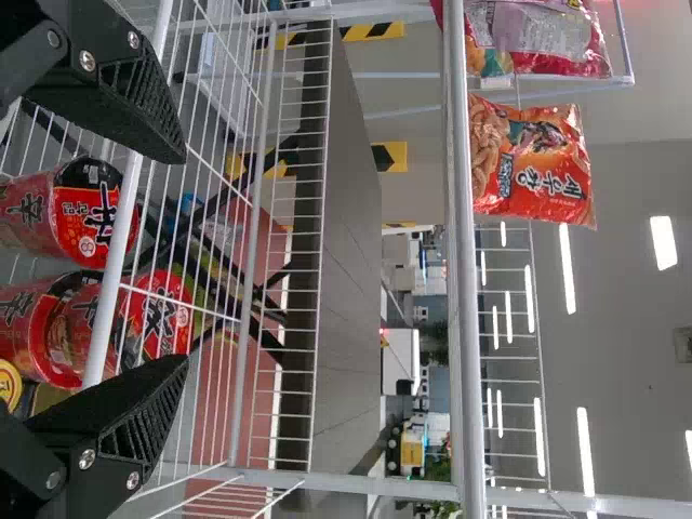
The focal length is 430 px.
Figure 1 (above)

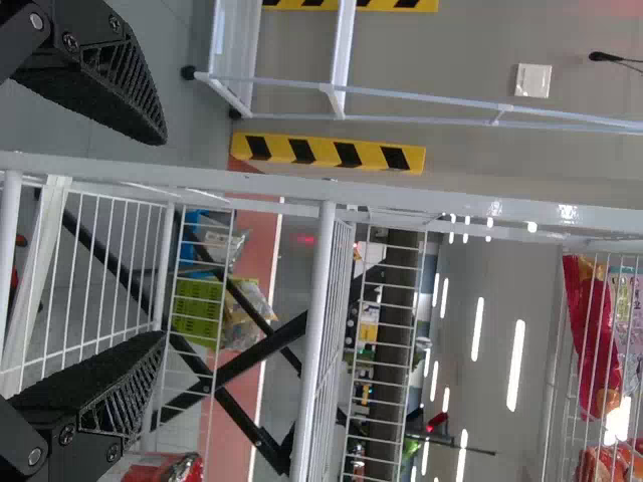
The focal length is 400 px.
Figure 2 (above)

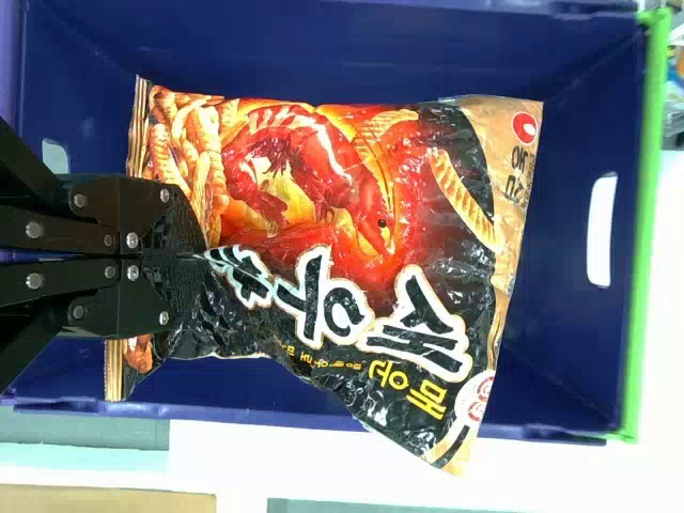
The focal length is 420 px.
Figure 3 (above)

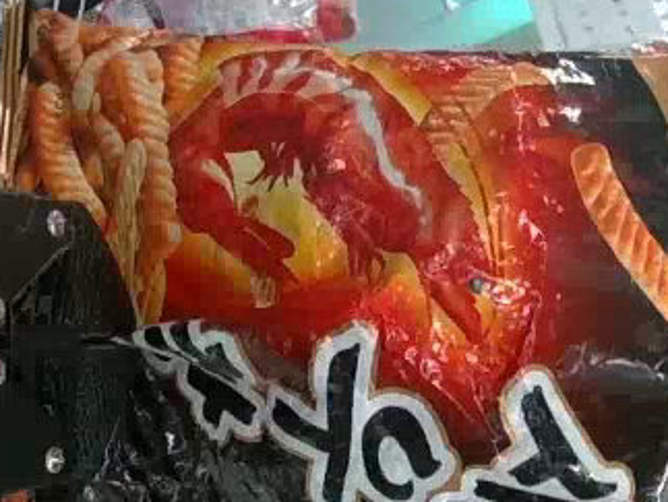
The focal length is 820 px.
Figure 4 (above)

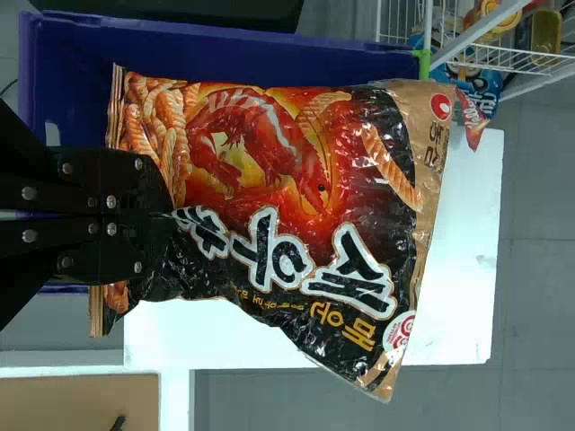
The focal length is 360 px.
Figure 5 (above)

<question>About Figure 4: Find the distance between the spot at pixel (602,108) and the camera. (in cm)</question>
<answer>The camera is 16 cm from the spot at pixel (602,108).</answer>
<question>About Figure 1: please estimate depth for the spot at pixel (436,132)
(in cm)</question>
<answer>Roughly 173 cm.</answer>
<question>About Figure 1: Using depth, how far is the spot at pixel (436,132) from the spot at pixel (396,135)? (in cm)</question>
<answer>They're about 16 cm apart.</answer>
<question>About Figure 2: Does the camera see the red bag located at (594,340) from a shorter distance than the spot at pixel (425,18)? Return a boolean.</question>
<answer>true</answer>
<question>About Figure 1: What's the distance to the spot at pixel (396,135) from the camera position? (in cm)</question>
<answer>Its depth is about 176 cm.</answer>
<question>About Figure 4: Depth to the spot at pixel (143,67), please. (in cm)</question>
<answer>It's about 20 cm away.</answer>
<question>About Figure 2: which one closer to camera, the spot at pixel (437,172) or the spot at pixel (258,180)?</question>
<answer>That's the spot at pixel (258,180).</answer>
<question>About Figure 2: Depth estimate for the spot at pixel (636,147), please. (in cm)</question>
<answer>Roughly 139 cm from the viewpoint.</answer>
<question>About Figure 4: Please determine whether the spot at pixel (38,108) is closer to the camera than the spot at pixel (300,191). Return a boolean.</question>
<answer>false</answer>
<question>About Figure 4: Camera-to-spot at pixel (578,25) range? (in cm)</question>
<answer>58 cm.</answer>
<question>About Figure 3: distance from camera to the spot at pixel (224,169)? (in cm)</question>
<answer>Maybe 18 cm.</answer>
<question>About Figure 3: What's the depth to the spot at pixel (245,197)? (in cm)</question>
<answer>Roughly 17 cm from the viewpoint.</answer>
